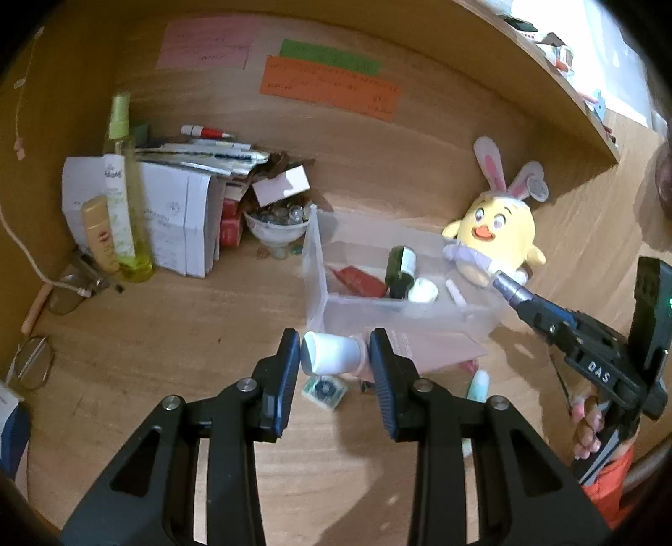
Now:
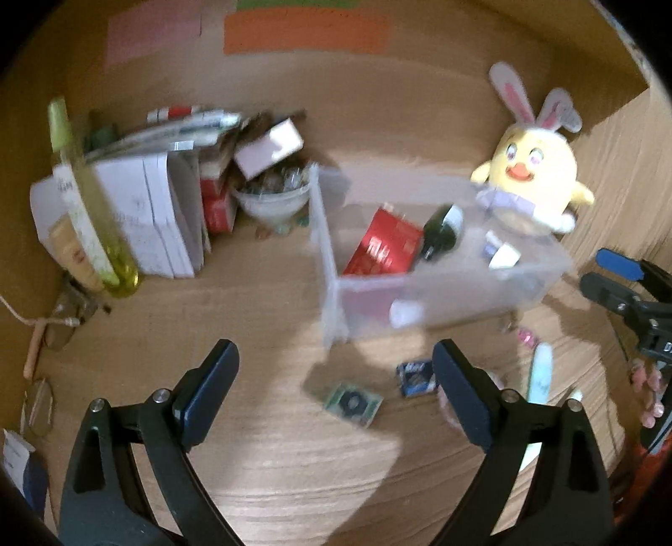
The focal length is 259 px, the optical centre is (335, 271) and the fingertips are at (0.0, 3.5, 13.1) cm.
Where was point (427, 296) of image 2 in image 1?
[392, 318]
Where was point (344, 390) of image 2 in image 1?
[318, 378]
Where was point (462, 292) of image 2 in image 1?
[417, 320]
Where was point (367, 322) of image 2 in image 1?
[343, 330]
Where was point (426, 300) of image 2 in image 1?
[389, 321]
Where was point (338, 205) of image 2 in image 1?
[327, 241]
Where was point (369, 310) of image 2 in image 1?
[346, 321]
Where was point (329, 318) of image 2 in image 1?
[313, 324]
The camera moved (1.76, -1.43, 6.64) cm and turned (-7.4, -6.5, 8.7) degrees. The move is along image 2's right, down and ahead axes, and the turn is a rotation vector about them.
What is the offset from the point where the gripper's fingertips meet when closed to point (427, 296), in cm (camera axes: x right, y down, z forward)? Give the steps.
Match in image 1: (392, 318)
Lens distortion: small
Corrected for the turn = (392, 318) rotated by (7.4, 6.5, -8.7) degrees = (427, 274)
Disparity in y = 274 - 296 = -22 px
Pixels from centre = 274 - 271 = 3 px
Depth = (focal length * move down - pixels from centre * move ahead) / disparity = (259 * (-1.43) - 3 * 6.64) / (-22) = (-370.37 - 19.92) / (-22) = -390.29 / (-22) = 17.7 cm
Right of the camera: about 6.6 cm
Down from the camera: about 1.8 cm
Offset = (right, down, depth) - fingertips = (6.6, 1.8, 17.7) - (0.0, 3.5, 13.1) = (6.6, -1.7, 4.6) cm
Between the fingers? no
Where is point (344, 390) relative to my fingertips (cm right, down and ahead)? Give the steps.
Match in image 1: (318, 378)
Lens distortion: small
Corrected for the turn = (318, 378) rotated by (7.4, 6.5, -8.7) degrees = (361, 340)
Disparity in y = 340 - 390 = -50 px
Pixels from centre = 340 - 271 = 69 px
Depth = (focal length * move down - pixels from centre * move ahead) / disparity = (259 * (-1.43) - 69 * 6.64) / (-50) = (-370.37 - 458.16) / (-50) = -828.53 / (-50) = 16.6 cm
Right of the camera: about 0.6 cm
Down from the camera: about 8.2 cm
Offset = (right, down, depth) - fingertips = (0.6, 8.2, 16.6) - (0.0, 3.5, 13.1) = (0.6, 4.7, 3.5) cm
Between the fingers? no
